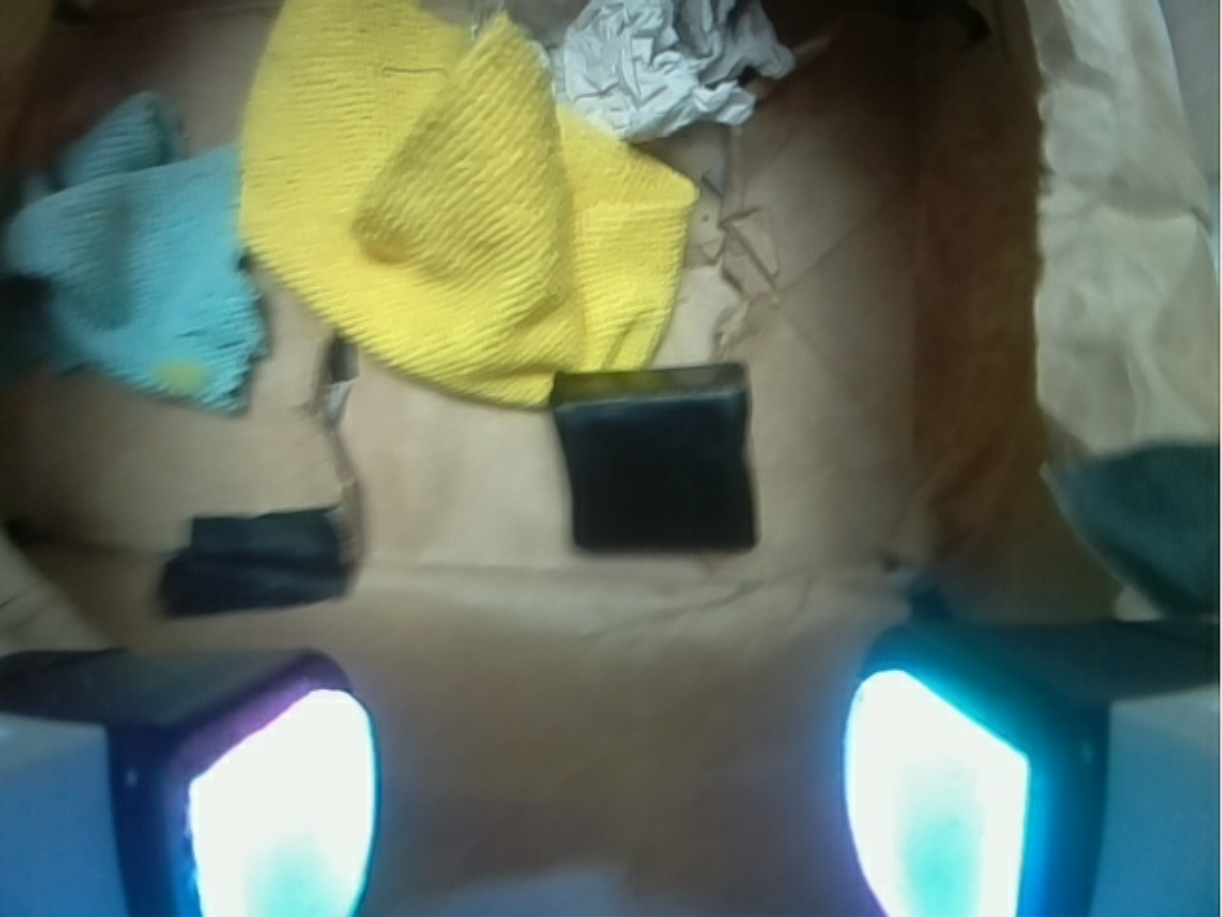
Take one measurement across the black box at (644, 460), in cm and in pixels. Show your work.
Real span ≈ 4.2 cm
Opposite edges: (565, 465), (748, 455)
Apparent span = √((748 − 565)² + (465 − 455)²) = 183 px
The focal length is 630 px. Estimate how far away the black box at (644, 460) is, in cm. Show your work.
Distance = focal length × real span ÷ apparent span = 630 × 4.2 ÷ 183 = 14.5 cm
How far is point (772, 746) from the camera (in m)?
0.170
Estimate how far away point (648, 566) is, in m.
0.170
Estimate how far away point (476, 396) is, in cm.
16.8
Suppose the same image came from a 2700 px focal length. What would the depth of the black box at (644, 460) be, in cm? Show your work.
Distance = focal length × real span ÷ apparent span = 2700 × 4.2 ÷ 183 = 62.0 cm
